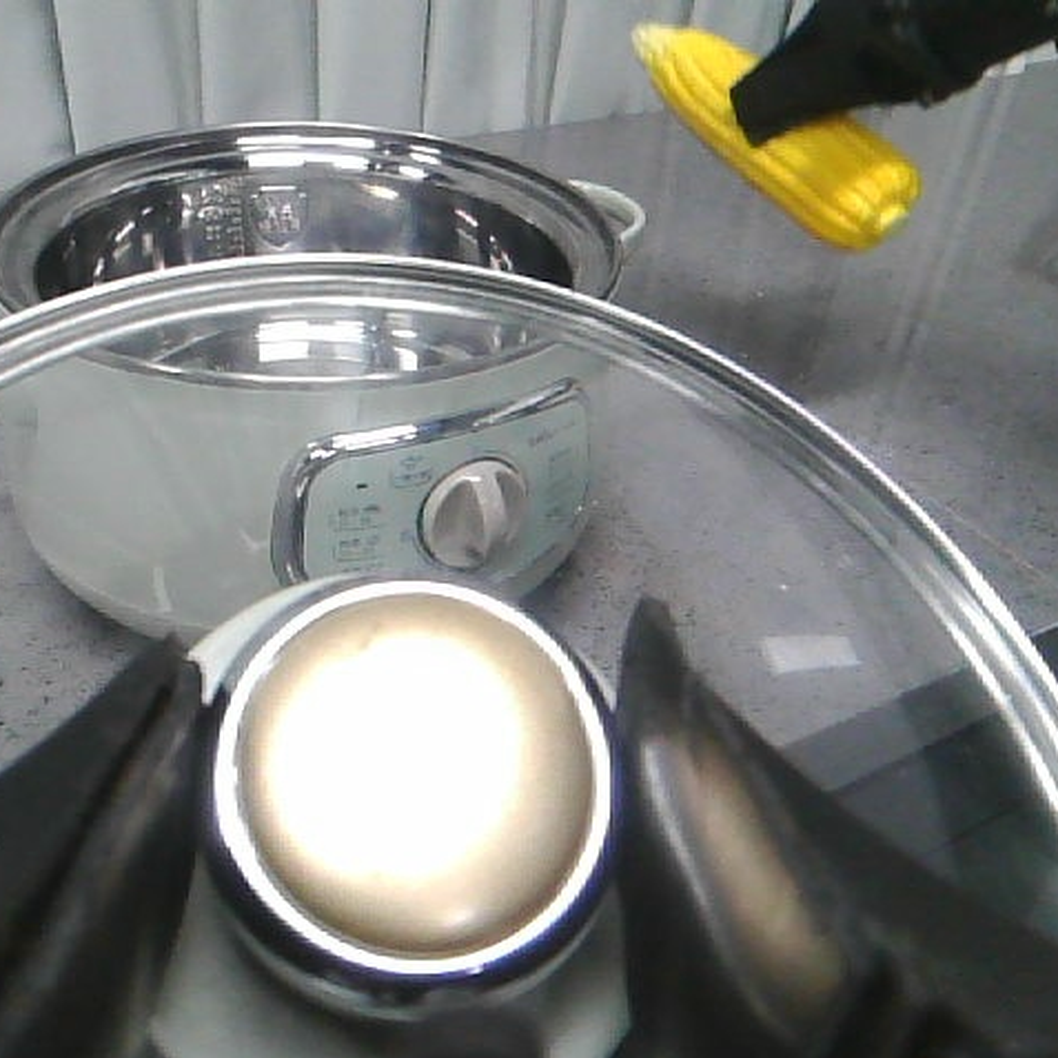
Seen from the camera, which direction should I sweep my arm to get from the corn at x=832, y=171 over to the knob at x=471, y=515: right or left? Left
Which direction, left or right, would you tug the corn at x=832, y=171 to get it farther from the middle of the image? Right
